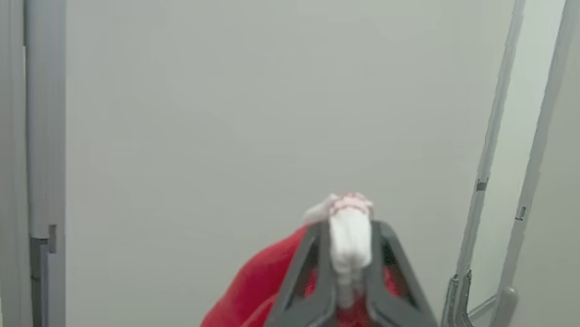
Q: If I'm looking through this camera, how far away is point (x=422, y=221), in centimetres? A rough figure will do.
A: It's about 103 cm away.
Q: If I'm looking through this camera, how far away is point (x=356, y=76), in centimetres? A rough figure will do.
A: It's about 77 cm away.
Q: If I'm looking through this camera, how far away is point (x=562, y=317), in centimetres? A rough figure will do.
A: It's about 101 cm away.
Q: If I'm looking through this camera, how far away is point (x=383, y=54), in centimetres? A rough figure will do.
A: It's about 80 cm away.
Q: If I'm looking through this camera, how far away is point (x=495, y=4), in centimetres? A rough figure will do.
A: It's about 96 cm away.
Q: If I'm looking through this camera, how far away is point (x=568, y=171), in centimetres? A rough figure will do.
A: It's about 99 cm away.
